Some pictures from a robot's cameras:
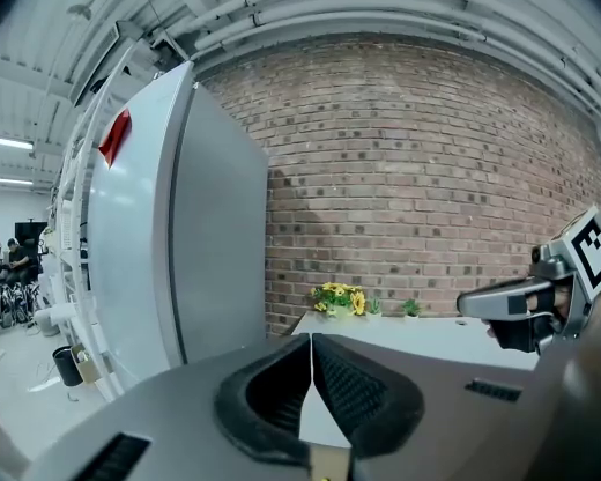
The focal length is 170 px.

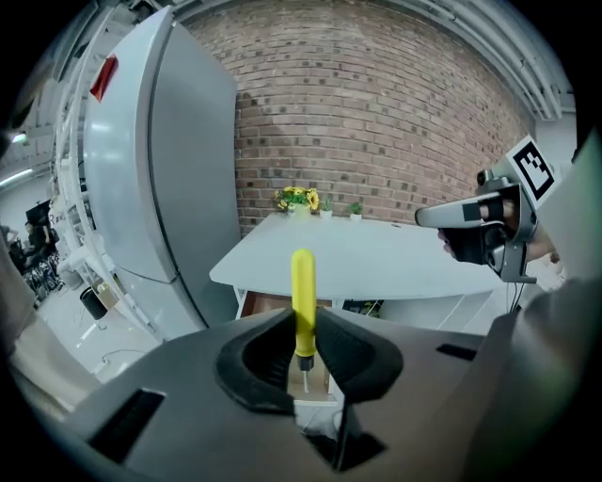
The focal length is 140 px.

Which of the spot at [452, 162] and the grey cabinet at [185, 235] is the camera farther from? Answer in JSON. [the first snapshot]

{"estimate": "spot at [452, 162]"}

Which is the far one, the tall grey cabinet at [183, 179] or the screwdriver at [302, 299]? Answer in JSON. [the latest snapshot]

{"estimate": "tall grey cabinet"}

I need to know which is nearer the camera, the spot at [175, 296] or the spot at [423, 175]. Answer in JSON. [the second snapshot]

{"estimate": "spot at [175, 296]"}

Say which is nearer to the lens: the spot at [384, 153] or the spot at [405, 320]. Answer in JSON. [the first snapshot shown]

{"estimate": "spot at [405, 320]"}

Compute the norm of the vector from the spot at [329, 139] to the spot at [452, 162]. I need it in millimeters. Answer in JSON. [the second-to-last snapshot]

{"estimate_mm": 598}

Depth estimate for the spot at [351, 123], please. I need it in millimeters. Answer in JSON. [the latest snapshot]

{"estimate_mm": 580}

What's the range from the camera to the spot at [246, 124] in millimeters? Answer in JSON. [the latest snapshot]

{"estimate_mm": 604}

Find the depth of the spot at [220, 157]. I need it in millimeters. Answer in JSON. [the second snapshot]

{"estimate_mm": 519}

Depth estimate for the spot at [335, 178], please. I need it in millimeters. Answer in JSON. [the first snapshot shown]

{"estimate_mm": 766}

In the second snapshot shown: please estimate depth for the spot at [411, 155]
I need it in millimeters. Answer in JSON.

{"estimate_mm": 611}

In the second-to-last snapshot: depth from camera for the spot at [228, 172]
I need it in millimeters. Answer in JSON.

{"estimate_mm": 503}

